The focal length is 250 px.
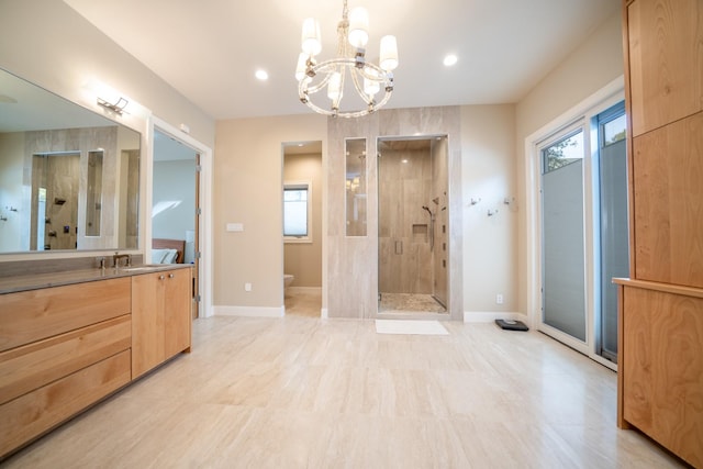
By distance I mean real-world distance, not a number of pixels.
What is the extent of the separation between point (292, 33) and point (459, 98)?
2.07 metres

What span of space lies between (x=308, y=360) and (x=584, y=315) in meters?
2.52

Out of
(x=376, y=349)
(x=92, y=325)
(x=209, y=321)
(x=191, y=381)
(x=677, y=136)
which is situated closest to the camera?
(x=677, y=136)

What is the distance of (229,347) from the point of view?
2.39 meters

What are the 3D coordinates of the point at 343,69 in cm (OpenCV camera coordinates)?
(-6, -119, 179)

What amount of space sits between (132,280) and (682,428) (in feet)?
10.1

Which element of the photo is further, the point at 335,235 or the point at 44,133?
the point at 335,235

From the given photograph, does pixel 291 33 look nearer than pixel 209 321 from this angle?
Yes

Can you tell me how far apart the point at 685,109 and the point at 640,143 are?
0.20 m

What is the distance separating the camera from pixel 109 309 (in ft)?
5.09

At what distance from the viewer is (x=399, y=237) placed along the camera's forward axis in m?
4.76

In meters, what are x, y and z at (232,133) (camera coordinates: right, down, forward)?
(-1.68, -1.43, 3.49)

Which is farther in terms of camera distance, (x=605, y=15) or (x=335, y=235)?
(x=335, y=235)

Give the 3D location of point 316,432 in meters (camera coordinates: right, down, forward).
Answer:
(-0.18, 1.05, 1.32)

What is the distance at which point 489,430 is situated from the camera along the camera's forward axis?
4.38 feet

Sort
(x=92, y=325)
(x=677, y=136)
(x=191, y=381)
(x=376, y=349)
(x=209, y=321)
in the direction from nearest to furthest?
(x=677, y=136) → (x=92, y=325) → (x=191, y=381) → (x=376, y=349) → (x=209, y=321)

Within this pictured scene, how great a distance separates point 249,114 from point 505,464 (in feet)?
13.5

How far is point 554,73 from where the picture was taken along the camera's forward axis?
8.19 ft

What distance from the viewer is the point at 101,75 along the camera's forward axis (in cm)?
202

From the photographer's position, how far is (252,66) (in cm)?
245

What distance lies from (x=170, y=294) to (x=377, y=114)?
10.0 ft

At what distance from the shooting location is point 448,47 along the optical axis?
2.21 meters

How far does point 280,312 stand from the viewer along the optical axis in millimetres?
3379
